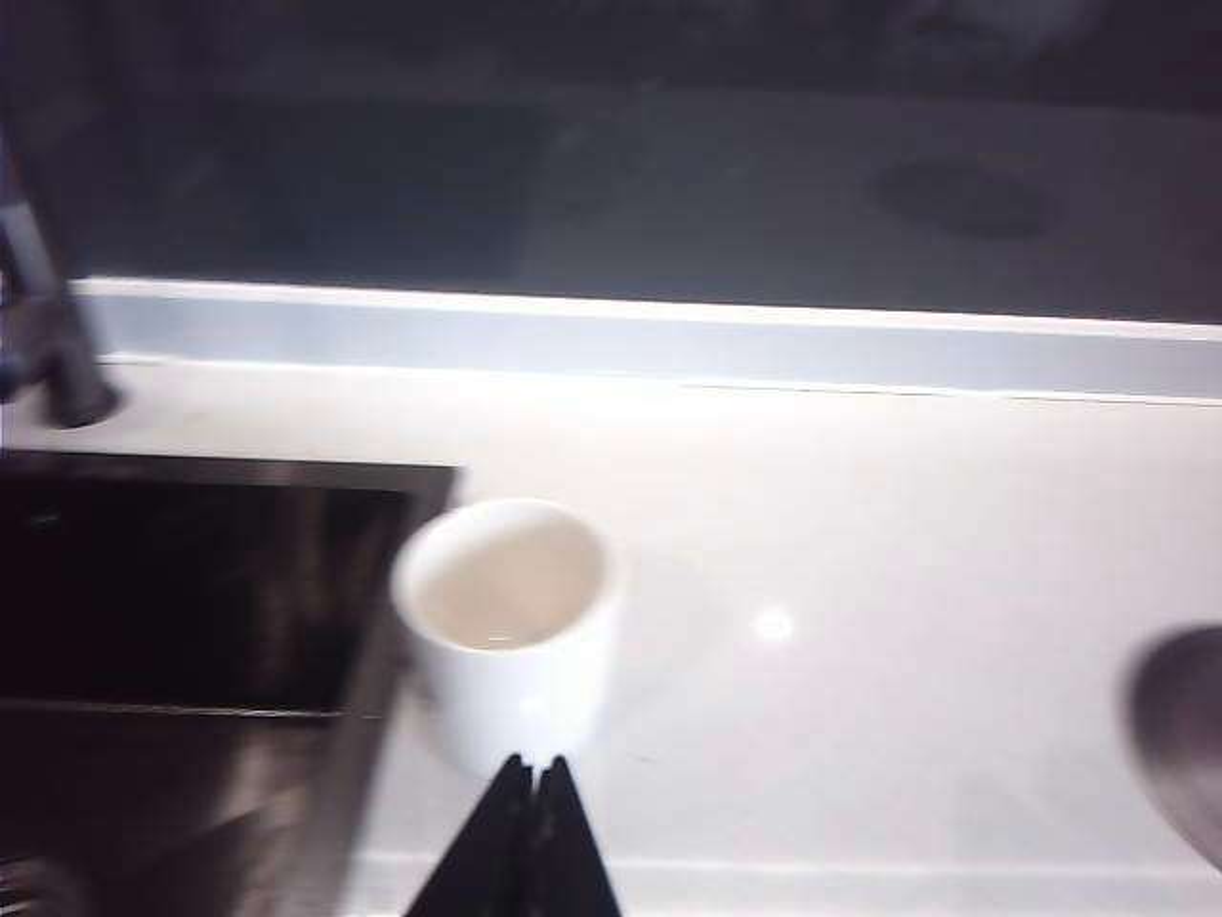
<question>The length of the mug is what (centimetres)?</question>
<answer>Approximately 11.4 centimetres</answer>
<question>Edge to edge, how wide is the mug (centimetres)?</question>
<answer>Approximately 8.0 centimetres</answer>
